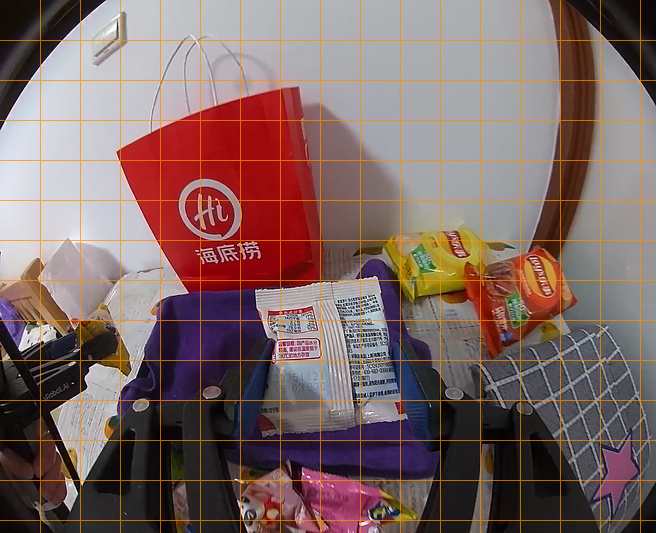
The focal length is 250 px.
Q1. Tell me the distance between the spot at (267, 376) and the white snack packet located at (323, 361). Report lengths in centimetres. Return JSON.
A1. {"result_cm": 2.5}

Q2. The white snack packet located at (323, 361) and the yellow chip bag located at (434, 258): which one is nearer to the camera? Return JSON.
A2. {"result": "white snack packet"}

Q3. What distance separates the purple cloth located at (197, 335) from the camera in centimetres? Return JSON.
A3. {"result_cm": 31.6}

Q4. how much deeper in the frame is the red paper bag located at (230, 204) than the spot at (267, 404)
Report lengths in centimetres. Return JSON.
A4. {"result_cm": 16.4}

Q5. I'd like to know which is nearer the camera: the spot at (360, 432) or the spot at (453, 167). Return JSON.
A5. {"result": "spot at (360, 432)"}

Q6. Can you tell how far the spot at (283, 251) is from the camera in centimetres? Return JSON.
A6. {"result_cm": 30.9}

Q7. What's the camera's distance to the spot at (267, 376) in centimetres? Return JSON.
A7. {"result_cm": 10.0}

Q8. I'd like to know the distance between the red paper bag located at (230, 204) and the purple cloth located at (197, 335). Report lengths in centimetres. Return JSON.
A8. {"result_cm": 19.1}

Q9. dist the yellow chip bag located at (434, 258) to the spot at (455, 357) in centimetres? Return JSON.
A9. {"result_cm": 13.5}

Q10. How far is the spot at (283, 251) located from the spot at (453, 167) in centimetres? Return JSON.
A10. {"result_cm": 29.7}

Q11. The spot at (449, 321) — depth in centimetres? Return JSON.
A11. {"result_cm": 30.8}

